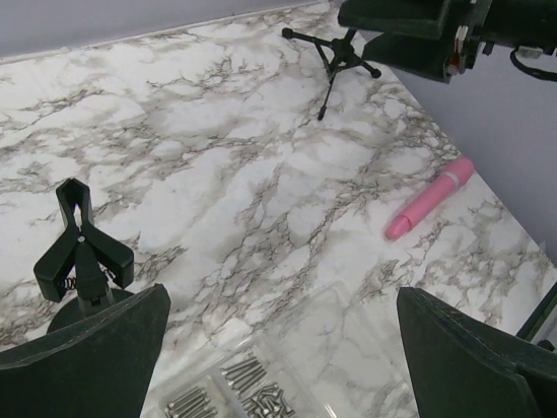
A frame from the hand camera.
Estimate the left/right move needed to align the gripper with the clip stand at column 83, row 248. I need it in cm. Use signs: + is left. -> 12.0
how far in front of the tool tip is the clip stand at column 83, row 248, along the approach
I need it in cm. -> 6.6
